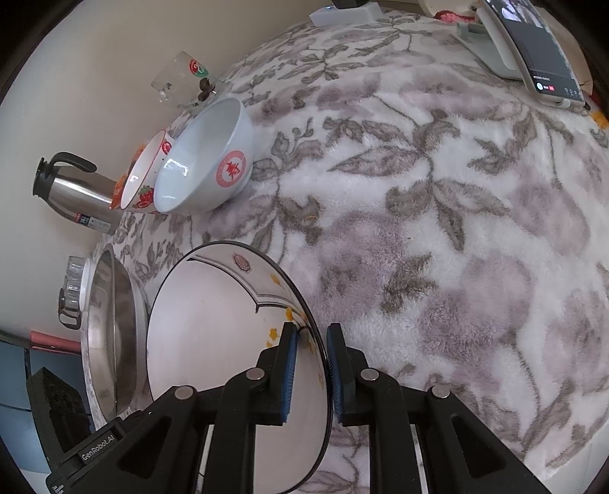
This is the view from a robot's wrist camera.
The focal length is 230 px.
Depth reading at the flowered fleece cloth @ (437, 228)? Reply in plain English. Looks like 109 millimetres.
Depth reading at point (239, 161)? Reply in plain English. Looks like 143 millimetres.
Depth reading at point (491, 244)? Reply in plain English. Looks like 93 millimetres.
Depth reading at point (200, 349)? Reply in plain English. Looks like 166 millimetres.
Depth reading at point (476, 233)? Reply in plain English. Looks like 98 millimetres.
Depth reading at point (481, 255)? Reply in plain English. Looks like 95 millimetres.
